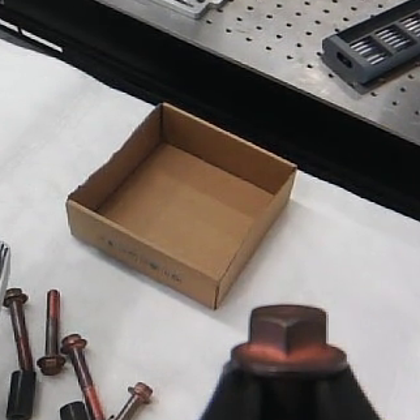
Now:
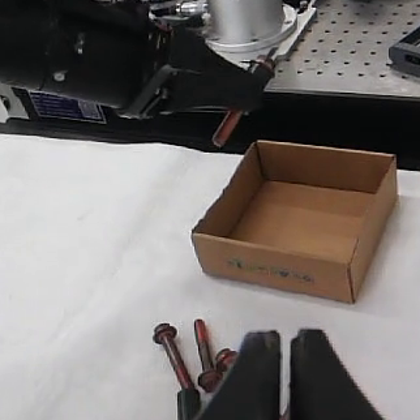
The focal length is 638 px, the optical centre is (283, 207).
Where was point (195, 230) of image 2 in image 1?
[71, 197]
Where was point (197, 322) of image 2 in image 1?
[51, 293]
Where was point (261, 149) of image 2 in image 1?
[165, 114]
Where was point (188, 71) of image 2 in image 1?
moved
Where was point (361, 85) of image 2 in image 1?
[286, 70]
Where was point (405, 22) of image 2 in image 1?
[349, 6]
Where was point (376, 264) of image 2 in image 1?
[247, 272]
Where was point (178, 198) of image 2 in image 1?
[64, 136]
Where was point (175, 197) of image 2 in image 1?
[61, 133]
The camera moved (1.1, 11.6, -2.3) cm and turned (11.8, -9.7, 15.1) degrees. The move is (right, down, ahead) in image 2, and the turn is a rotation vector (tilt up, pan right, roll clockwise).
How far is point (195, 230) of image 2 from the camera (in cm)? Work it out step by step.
Match in image 1: (71, 197)
Lens distortion: small
Corrected for the turn = (71, 197) rotated by (-11.8, 9.7, -15.1) degrees = (203, 368)
Disparity in y = 368 - 230 = 138 px
Pixels from centre = 368 - 207 = 161 px
Depth = (focal length * move down - pixels from centre * move ahead) / disparity = (638 * 11.6 - 161 * (-2.3)) / 138 = (7400.8 - (-370.3)) / 138 = 7771.1 / 138 = 56.3 cm
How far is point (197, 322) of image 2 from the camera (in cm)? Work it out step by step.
Match in image 1: (51, 293)
Lens distortion: small
Corrected for the turn = (51, 293) rotated by (-11.8, 9.7, -15.1) degrees = (204, 470)
Disparity in y = 470 - 322 = 148 px
Pixels from centre = 470 - 207 = 263 px
Depth = (focal length * move down - pixels from centre * move ahead) / disparity = (638 * 11.6 - 263 * (-2.3)) / 148 = (7400.8 - (-604.9)) / 148 = 8005.7 / 148 = 54.1 cm
